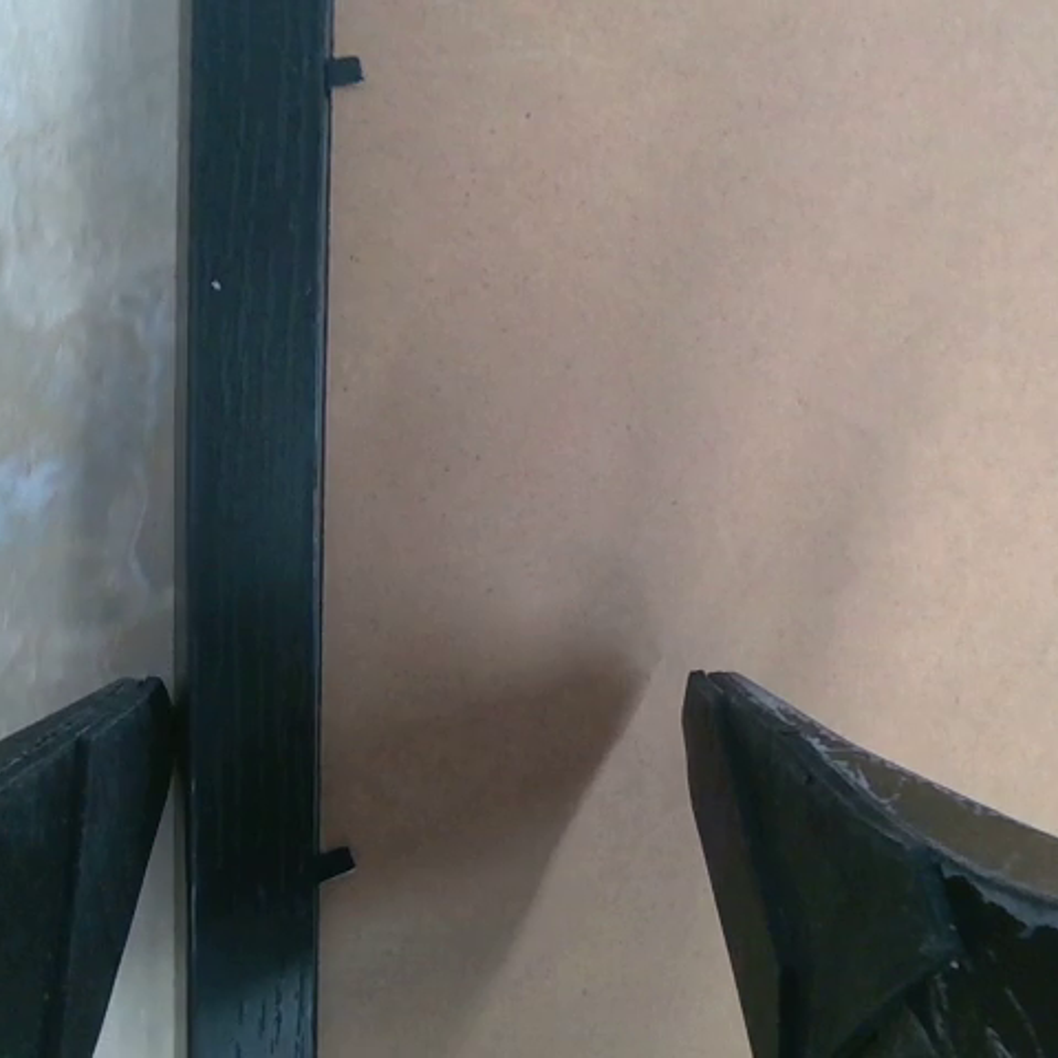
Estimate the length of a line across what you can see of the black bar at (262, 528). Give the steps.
True size ≈ 2.1 cm
Opposite edges: (182, 528), (321, 529)
Size in the image = √((321 − 182)² + (529 − 528)²) = 139 px
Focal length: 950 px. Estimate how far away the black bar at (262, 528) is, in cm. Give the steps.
Depth = focal length × true size ÷ size in the image = 950 × 2.1 ÷ 139 = 14.4 cm
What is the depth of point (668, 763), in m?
0.180
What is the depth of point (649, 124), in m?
0.170
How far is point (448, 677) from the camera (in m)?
0.165
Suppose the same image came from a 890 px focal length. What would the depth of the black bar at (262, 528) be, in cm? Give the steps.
Depth = focal length × true size ÷ size in the image = 890 × 2.1 ÷ 139 = 13.4 cm
